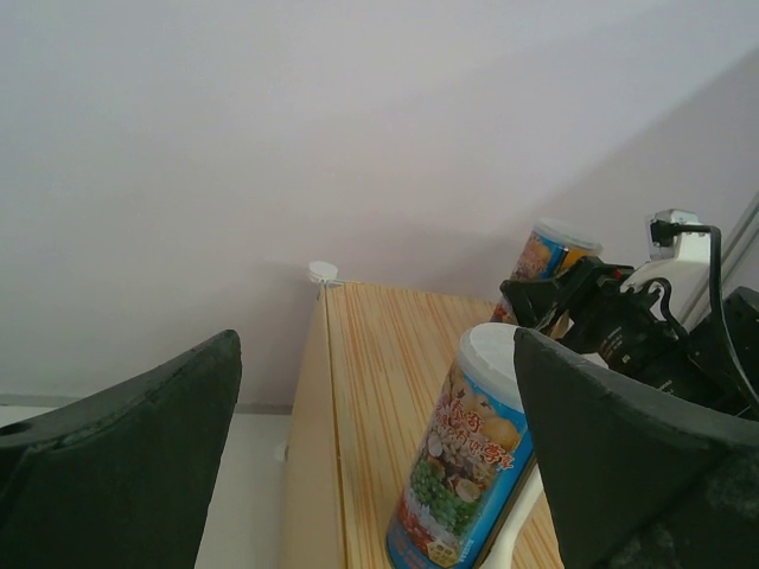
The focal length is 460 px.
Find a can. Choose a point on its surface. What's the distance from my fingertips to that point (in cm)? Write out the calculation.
Where the fingertips would meet: at (376, 343), depth ~ 14.9 cm
Can: at (476, 449), depth ~ 20.6 cm
Forward = object depth - fingertip depth = 20.6 - 14.9 = 5.7 cm
Right of the fingertips ~ 4.4 cm
Down from the fingertips ~ 5.5 cm
Straight-line distance = sqrt(forward**2 + right**2 + down**2) = sqrt(5.7**2 + 4.4**2 + 5.5**2) = 9.1 cm
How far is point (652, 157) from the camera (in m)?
0.705
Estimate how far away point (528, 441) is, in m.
0.197
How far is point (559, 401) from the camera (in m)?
0.113
